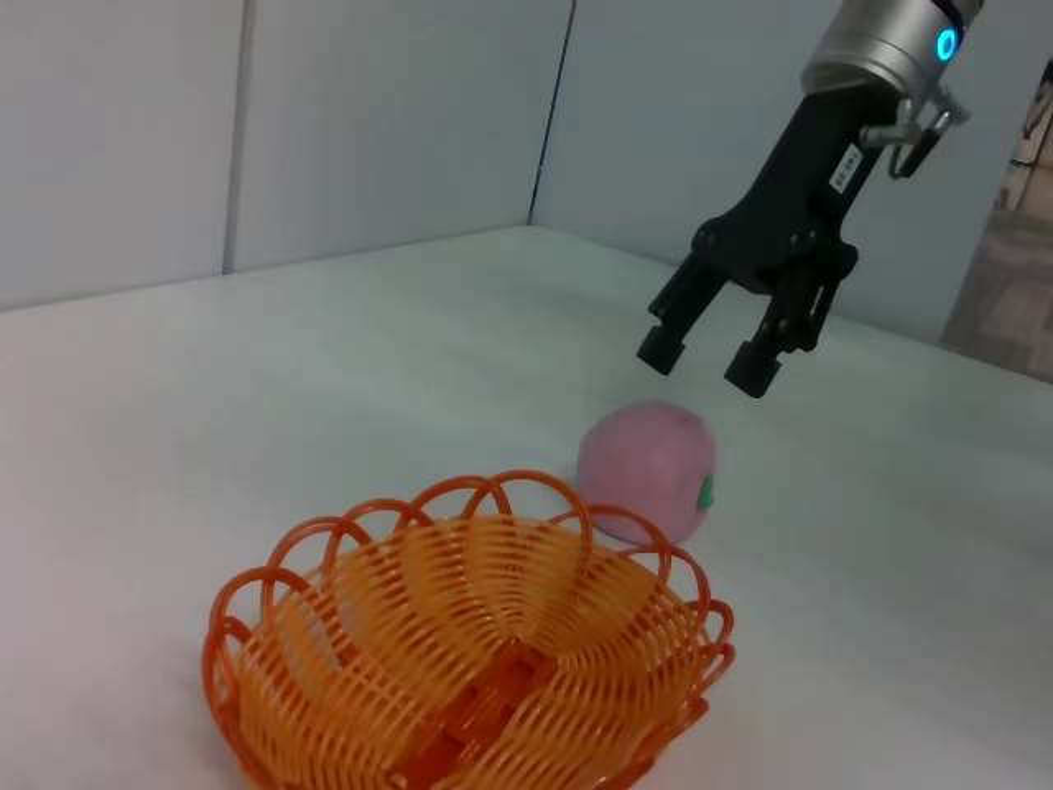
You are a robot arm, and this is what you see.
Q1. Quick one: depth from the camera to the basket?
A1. 30.3 cm

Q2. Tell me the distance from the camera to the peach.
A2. 39.4 cm

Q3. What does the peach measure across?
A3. 5.6 cm

